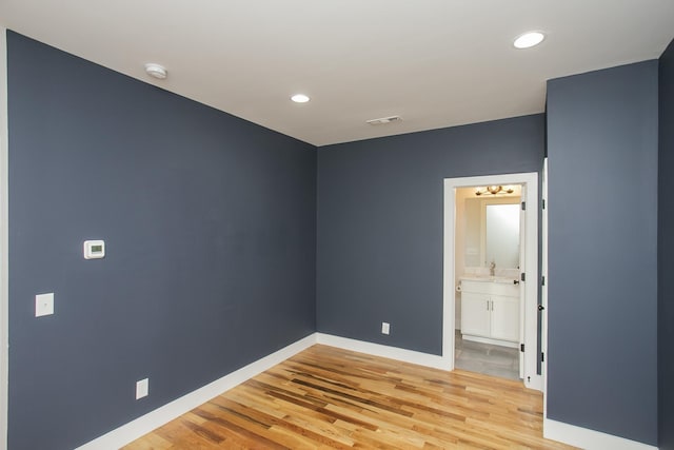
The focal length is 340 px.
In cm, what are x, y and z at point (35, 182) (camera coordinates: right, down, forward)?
(-179, -25, 202)

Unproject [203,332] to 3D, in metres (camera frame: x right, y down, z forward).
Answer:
(-1.20, 0.97, 3.05)

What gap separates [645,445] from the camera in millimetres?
2230

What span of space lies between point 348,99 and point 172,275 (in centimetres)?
210

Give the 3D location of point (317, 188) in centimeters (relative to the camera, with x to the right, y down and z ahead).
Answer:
(-27, -51, 466)

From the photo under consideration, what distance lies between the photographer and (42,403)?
6.66ft

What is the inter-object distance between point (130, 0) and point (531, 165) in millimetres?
3407

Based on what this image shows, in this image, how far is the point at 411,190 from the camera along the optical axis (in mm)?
3994

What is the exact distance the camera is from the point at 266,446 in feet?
7.91

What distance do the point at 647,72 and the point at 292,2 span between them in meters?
2.36

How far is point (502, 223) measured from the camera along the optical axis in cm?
508

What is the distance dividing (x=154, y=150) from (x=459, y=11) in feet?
7.63

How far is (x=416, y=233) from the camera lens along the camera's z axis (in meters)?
3.96

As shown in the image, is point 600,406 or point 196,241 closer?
point 600,406

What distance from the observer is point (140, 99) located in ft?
8.46

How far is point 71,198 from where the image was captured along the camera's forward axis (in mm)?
2182

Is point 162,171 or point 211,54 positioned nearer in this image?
point 211,54

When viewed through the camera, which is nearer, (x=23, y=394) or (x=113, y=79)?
(x=23, y=394)

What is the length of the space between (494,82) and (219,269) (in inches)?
112

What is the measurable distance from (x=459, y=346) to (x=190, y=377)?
3.41m

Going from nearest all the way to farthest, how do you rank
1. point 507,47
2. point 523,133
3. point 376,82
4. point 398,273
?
point 507,47 < point 376,82 < point 523,133 < point 398,273

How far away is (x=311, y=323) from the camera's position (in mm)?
4535

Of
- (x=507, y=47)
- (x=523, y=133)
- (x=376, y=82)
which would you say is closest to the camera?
(x=507, y=47)
